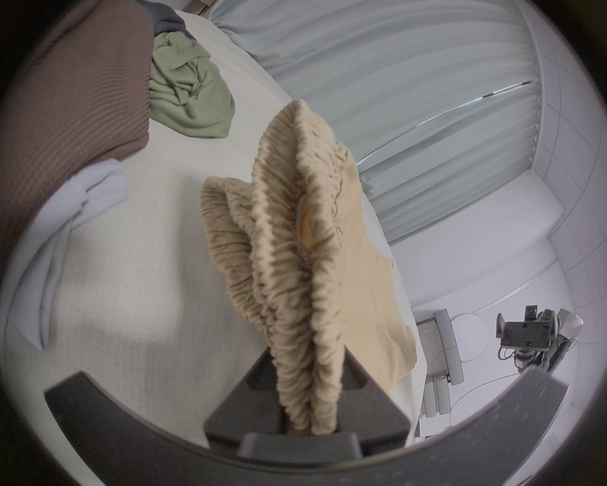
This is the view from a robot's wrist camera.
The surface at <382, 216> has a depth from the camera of 168.2 centimeters.
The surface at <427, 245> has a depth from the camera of 178.5 centimeters.
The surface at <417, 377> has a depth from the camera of 38.8 centimeters.
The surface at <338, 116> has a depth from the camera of 89.9 centimeters.
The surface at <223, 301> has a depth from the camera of 7.9 centimeters.
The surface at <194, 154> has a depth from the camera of 9.8 centimeters.
